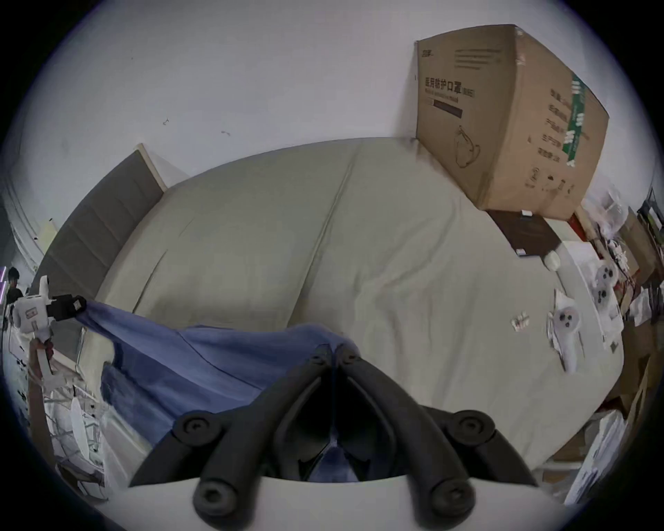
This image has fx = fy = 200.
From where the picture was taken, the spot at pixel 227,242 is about 442 mm away.
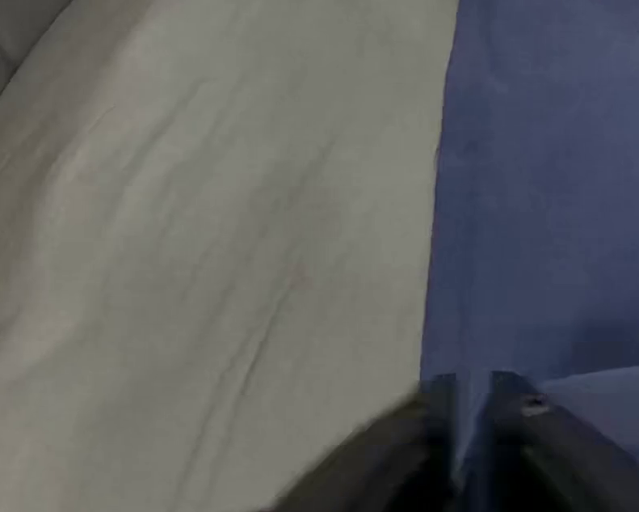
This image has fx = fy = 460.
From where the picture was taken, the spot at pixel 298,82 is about 267 mm away.
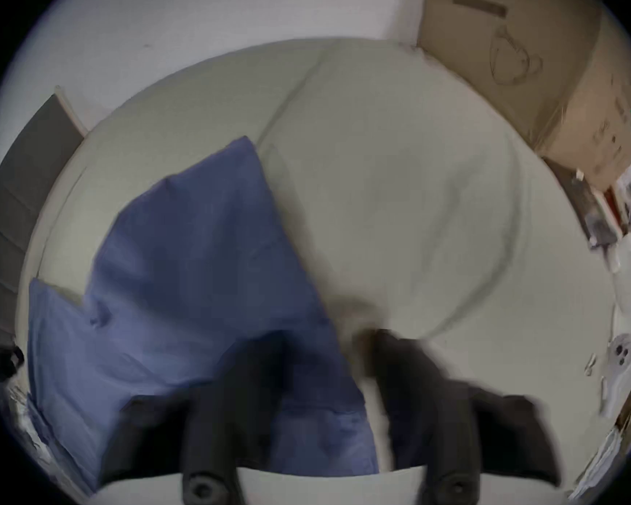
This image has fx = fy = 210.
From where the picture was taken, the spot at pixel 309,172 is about 148 mm away.
